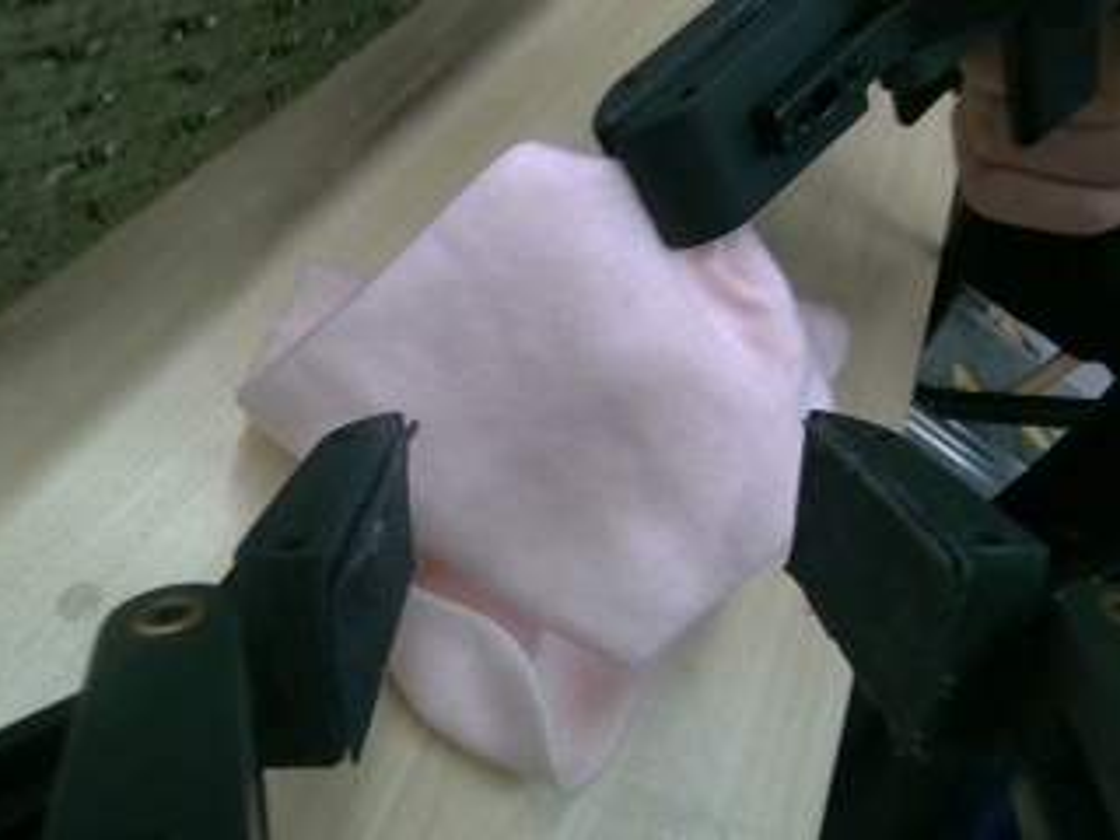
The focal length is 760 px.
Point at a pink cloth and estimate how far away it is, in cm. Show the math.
Position in the image: (589, 358)
Edge pixels: (435, 225), (680, 629)
Apparent size = √((680 − 435)² + (629 − 225)²) = 472 px
Real size ≈ 7.9 cm
Distance = focal length × real size ÷ apparent size = 760 × 7.9 ÷ 472 = 12.7 cm
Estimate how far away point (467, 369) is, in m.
0.125
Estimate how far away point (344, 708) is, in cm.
6.7
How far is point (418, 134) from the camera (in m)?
0.208
